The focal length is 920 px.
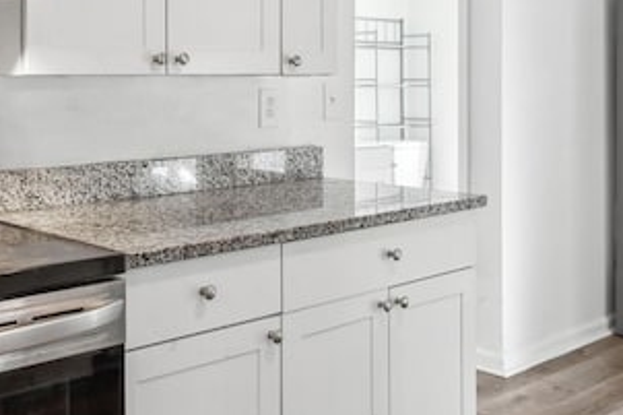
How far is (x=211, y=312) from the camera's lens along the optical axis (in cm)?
201

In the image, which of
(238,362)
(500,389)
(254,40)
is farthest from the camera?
(500,389)

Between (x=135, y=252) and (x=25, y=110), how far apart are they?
724mm

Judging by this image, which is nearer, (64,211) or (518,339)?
(64,211)

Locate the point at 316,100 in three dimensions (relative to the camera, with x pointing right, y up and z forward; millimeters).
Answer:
(17, 356, 3043)

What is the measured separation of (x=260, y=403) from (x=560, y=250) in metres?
2.49

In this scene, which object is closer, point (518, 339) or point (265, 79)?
point (265, 79)

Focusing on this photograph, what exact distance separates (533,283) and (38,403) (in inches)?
110

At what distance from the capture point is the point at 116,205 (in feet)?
8.10

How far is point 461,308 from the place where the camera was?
2.63 meters

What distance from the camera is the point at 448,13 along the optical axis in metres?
7.09

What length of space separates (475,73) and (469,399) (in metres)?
1.70

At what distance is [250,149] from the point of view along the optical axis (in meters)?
2.87

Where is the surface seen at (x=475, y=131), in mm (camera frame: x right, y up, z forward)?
(709, 331, 3968)

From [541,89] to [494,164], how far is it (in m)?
0.45

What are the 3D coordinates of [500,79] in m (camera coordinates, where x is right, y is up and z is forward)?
(0.80, 0.54, 3.85)

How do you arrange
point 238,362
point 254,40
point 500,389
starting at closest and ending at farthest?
1. point 238,362
2. point 254,40
3. point 500,389

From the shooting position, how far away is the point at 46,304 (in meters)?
1.72

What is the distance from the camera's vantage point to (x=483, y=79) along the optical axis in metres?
3.91

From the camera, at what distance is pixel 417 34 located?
7.27m

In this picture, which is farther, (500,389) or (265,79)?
(500,389)

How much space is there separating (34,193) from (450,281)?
1137 millimetres

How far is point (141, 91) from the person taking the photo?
260 centimetres
